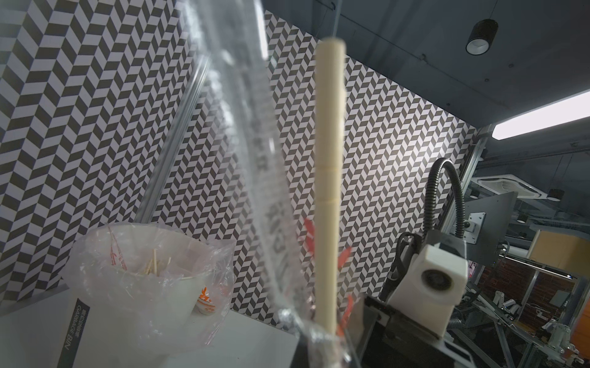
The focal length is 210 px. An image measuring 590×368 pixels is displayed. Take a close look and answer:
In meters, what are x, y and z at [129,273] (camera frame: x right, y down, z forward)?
(-0.255, 0.098, 0.285)

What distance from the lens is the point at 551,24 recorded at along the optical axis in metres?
1.619

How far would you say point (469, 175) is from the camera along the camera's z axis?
739 millimetres

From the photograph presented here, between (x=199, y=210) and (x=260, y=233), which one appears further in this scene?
(x=199, y=210)

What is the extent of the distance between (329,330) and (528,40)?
2850mm

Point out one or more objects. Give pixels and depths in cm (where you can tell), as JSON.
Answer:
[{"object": "dark ceiling", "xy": [414, 32], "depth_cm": 213.7}, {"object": "ceiling air-conditioning cassette", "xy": [504, 188]}, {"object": "cylindrical pendant lamp", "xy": [481, 36], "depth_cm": 135.0}, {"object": "lit strip light", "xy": [542, 114], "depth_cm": 54.9}]

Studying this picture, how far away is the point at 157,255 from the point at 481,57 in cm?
299.3

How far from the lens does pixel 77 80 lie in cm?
38.6

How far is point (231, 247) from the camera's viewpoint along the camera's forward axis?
44.9 centimetres

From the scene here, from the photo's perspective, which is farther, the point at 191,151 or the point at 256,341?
the point at 191,151

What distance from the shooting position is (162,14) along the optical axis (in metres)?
0.487

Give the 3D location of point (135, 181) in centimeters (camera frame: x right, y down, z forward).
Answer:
(-53.3, -4.8, 61.7)

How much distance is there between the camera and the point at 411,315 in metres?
0.192

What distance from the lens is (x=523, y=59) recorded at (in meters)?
1.944

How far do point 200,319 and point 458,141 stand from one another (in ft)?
3.042

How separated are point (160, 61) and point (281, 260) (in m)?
0.695

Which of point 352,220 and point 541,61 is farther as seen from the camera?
point 541,61

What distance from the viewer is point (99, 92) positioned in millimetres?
429
